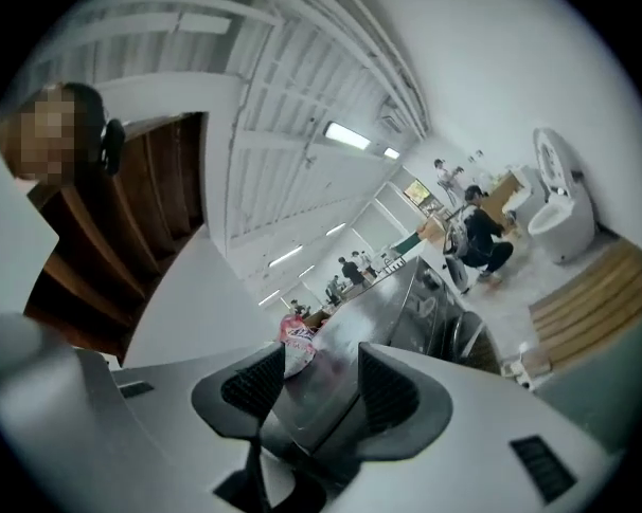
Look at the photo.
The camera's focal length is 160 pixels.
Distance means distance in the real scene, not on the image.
> What distance is there between the spot at x=306, y=182 and the spot at x=391, y=150? Round it.
About 8 ft.
> Check: the spot at x=263, y=178 nearer than 4.3 ft to camera? (yes/no)
no
> How far away from the viewer does the spot at x=459, y=198 sit? Round it.
Approximately 12 ft.
> Please report how much more distance separates the camera from the spot at x=391, y=150 than from the spot at x=196, y=279. Round it.
It's 7 ft deeper.
> depth from camera for the spot at x=287, y=263
Round it.
Maybe 16 ft.
> Distance from camera to the spot at x=306, y=182: does it exceed 20 ft? (yes/no)
no
> Can you tell how far the spot at x=450, y=180 is from the camera? Round it.
About 12 ft.
> What's the spatial distance between the spot at x=459, y=198 and the spot at x=263, y=178? Round it.
Looks like 17 ft.
